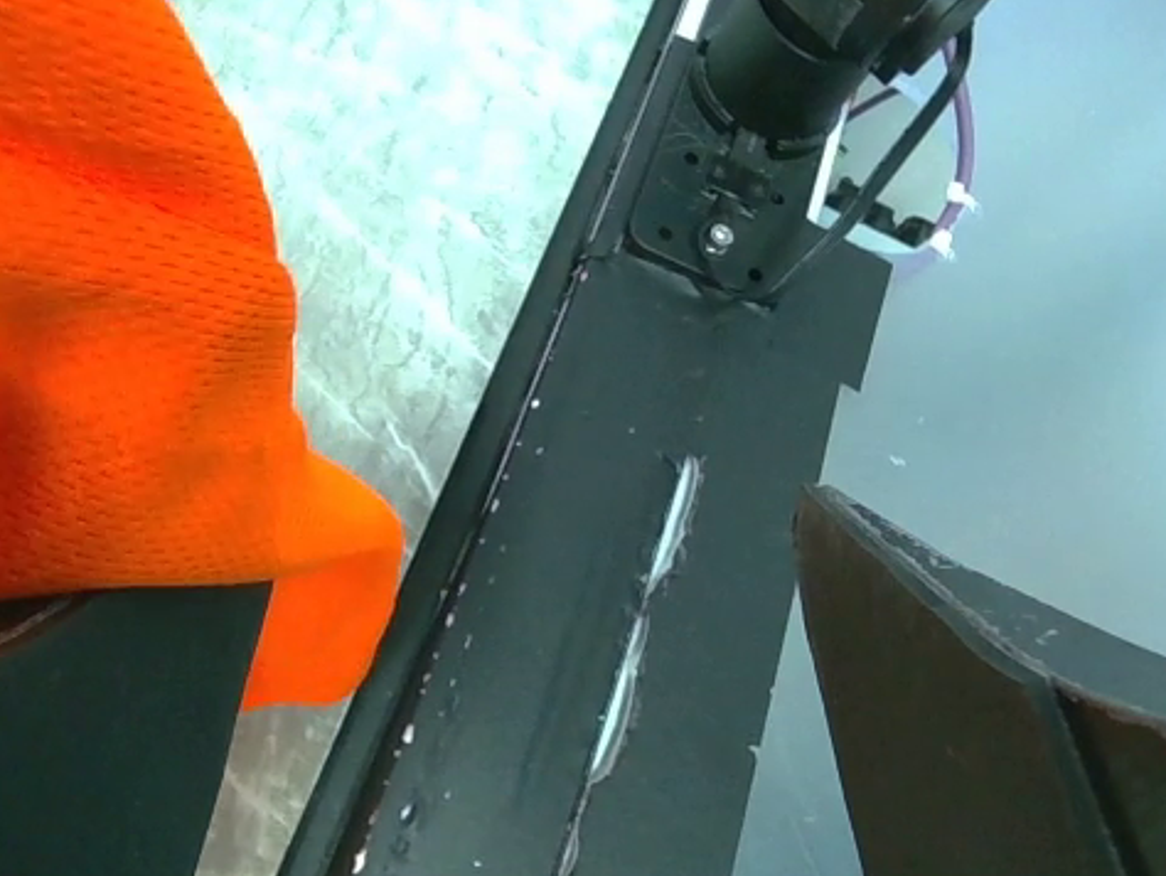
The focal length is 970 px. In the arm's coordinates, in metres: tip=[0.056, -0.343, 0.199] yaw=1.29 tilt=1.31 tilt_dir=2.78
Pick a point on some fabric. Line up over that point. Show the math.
Fabric: pixel (13, 262)
Where the gripper would land: (400, 665)
Gap right in the image ≈ -0.061 m
Gap up in the image ≈ -0.002 m
Image right, in the arm's axes = (cos(yaw), sin(yaw)) = (cos(1.29), sin(1.29)) = (0.277, 0.961)
Image up, in the arm's axes = (-sin(yaw), cos(yaw)) = (-0.961, 0.277)
Move = gap right * image right + gap up * image up = -0.061 * (0.277, 0.961) + (-0.002) * (-0.961, 0.277) = (-0.015, -0.059) m
Target = tip + move = (0.056, -0.343) + (-0.015, -0.059) = (0.041, -0.402) m
Distance to move = sqrt((-0.015)^2 + (-0.059)^2) = 0.061 m
Lined up before the move (within 0.02 m)? 0.061 >= 0.02, so no
